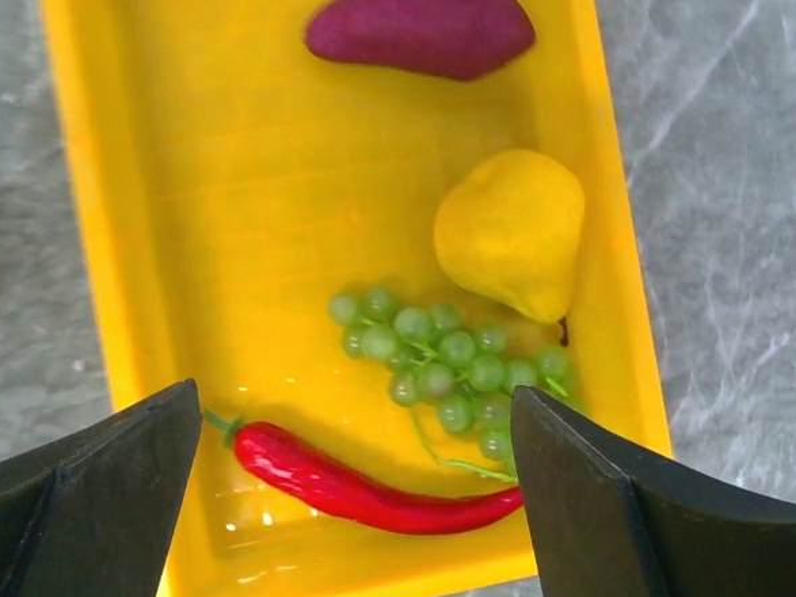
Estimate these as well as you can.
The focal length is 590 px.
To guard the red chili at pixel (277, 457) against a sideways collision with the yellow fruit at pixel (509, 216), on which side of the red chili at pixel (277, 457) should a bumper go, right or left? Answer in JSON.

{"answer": "right"}

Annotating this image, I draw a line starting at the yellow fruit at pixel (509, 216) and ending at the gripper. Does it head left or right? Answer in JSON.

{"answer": "left"}

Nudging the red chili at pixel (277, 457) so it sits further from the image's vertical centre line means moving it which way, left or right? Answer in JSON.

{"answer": "left"}

